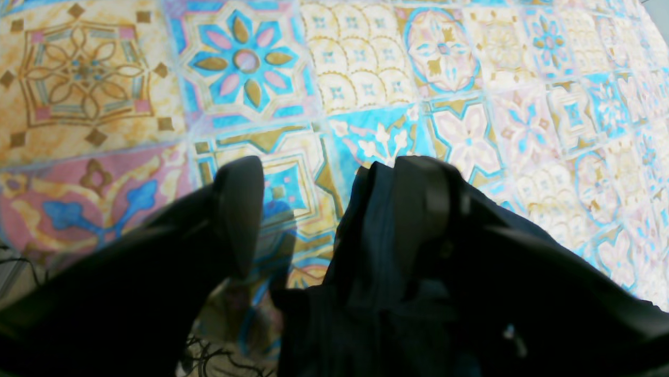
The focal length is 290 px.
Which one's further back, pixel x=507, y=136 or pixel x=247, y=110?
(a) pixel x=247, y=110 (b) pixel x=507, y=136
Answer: b
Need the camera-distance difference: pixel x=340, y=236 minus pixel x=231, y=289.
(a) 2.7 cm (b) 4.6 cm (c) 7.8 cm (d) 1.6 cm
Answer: a
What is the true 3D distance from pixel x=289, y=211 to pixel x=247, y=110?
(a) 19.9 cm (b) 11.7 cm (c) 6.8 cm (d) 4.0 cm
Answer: c
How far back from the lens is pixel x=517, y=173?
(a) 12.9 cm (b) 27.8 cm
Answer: b
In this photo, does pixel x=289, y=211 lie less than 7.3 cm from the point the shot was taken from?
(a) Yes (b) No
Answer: b
